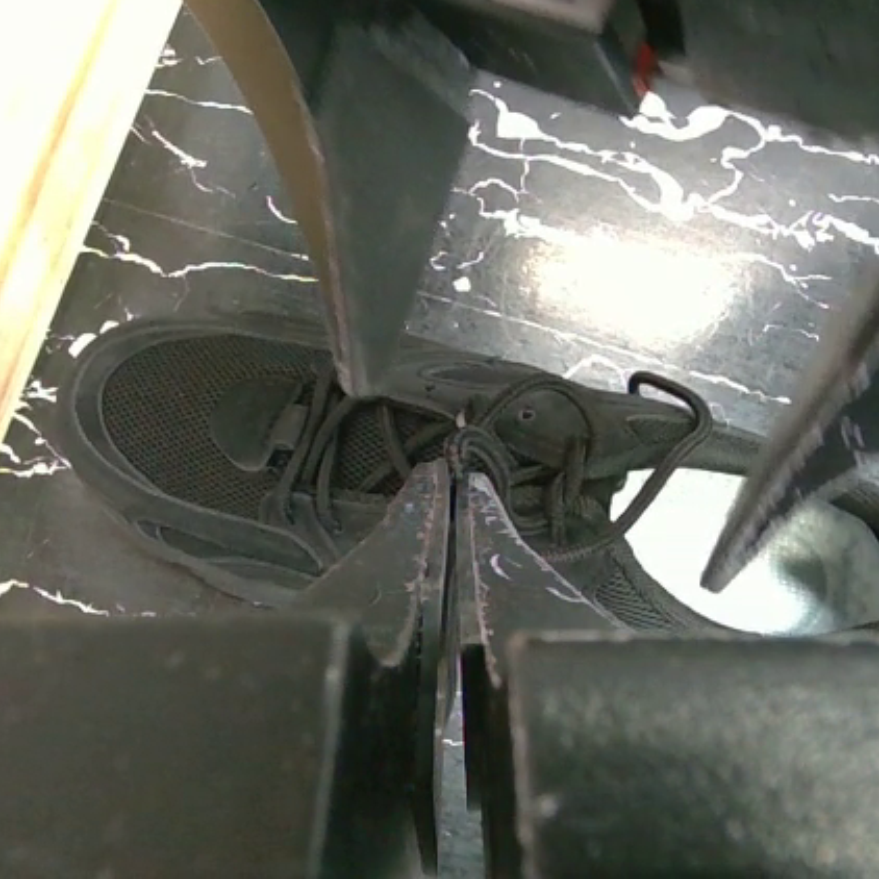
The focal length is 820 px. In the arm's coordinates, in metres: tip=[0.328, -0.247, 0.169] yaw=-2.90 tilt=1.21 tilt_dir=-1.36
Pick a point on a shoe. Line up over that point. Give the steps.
Shoe: at (219, 432)
Where the gripper would land: (433, 583)
Offset right in the image ≈ -0.064 m
Offset up in the image ≈ 0.032 m
Image right, in the arm's axes = (cos(yaw), sin(yaw)) = (cos(-2.90), sin(-2.90)) = (-0.971, -0.239)
Image up, in the arm's axes = (-sin(yaw), cos(yaw)) = (0.239, -0.971)
Move = offset right × image right + offset up × image up = -0.064 × (-0.971, -0.239) + 0.032 × (0.239, -0.971) = (0.070, -0.016) m
Goal = tip + move = (0.328, -0.247) + (0.070, -0.016) = (0.398, -0.263) m
Length of the move = √(0.070² + (-0.016)²) = 0.072 m
Lined up to begin with (within 0.02 m)? 0.072 ≥ 0.02, so no
